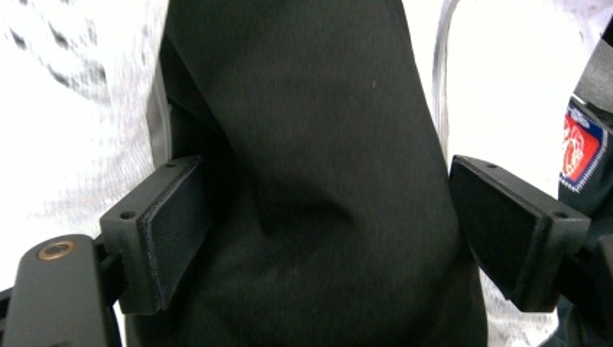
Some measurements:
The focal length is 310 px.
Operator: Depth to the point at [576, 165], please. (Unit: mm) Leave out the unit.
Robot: 250
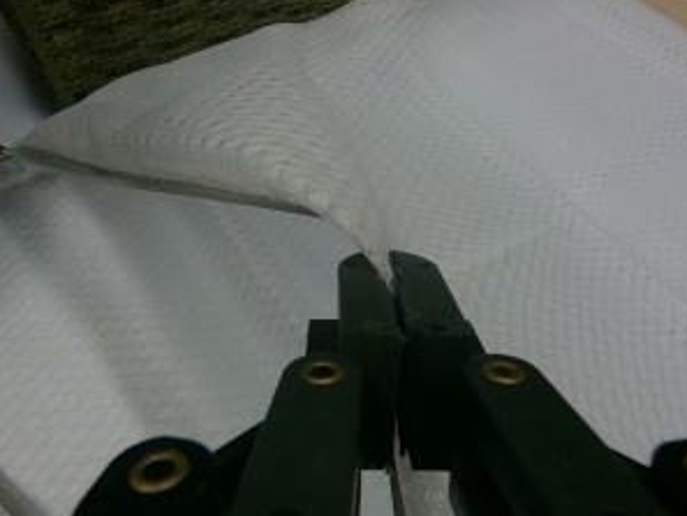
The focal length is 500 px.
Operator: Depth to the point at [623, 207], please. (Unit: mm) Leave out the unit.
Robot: 253
